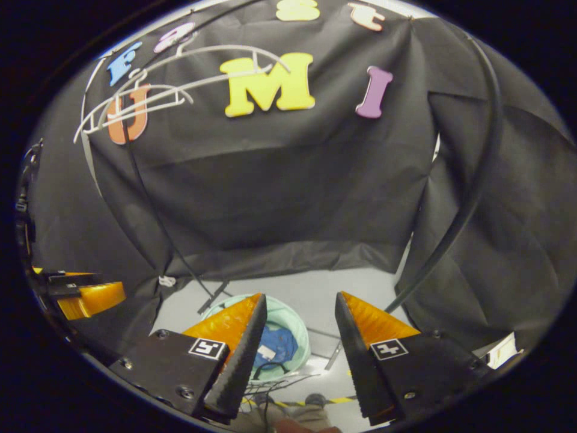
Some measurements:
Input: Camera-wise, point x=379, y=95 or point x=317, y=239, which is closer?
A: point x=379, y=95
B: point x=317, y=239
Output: A
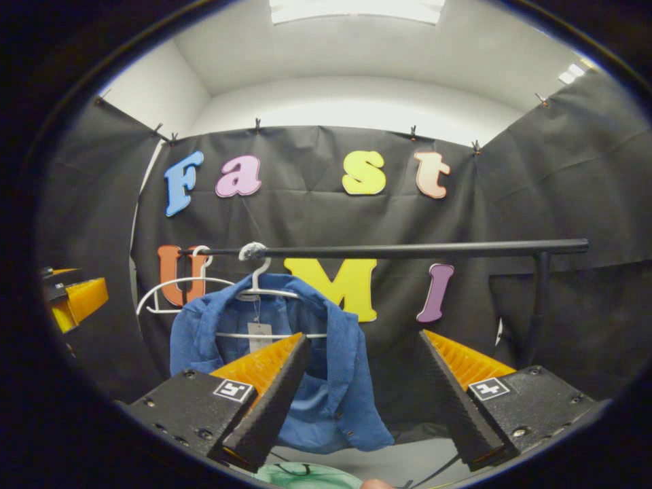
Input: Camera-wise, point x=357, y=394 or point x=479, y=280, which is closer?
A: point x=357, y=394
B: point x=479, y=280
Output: A
